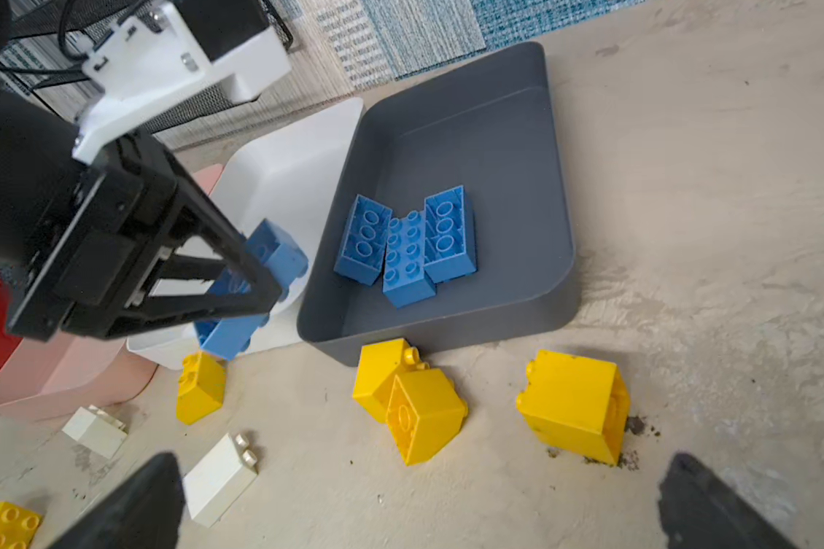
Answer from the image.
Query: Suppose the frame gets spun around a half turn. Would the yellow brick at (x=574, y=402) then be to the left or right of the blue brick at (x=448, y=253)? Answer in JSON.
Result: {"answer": "left"}
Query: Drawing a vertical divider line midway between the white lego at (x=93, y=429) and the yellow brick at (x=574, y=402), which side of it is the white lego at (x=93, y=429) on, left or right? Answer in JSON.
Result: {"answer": "left"}
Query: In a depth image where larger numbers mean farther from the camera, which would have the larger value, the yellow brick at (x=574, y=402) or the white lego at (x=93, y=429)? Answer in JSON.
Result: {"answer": "the white lego"}
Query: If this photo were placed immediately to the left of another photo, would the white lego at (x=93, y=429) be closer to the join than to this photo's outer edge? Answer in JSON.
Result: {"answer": "no"}
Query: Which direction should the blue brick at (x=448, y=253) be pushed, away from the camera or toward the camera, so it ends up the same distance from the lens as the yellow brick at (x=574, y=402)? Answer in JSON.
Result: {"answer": "toward the camera"}
